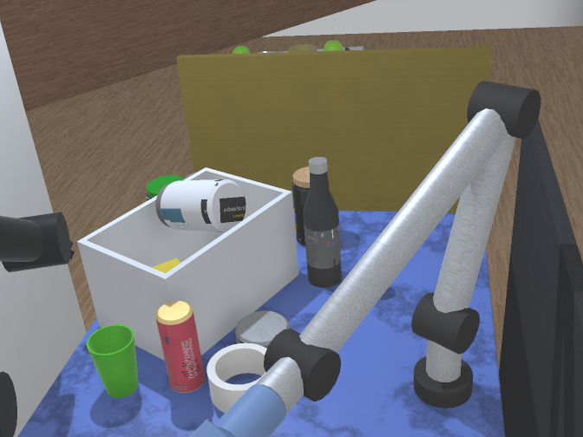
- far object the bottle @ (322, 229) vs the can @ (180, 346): the bottle
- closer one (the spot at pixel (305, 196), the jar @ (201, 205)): the jar @ (201, 205)
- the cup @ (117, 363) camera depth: 980 mm
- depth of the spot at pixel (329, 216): 1157 mm
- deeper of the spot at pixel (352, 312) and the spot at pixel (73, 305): the spot at pixel (73, 305)
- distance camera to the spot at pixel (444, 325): 902 mm
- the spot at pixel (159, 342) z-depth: 1070 mm
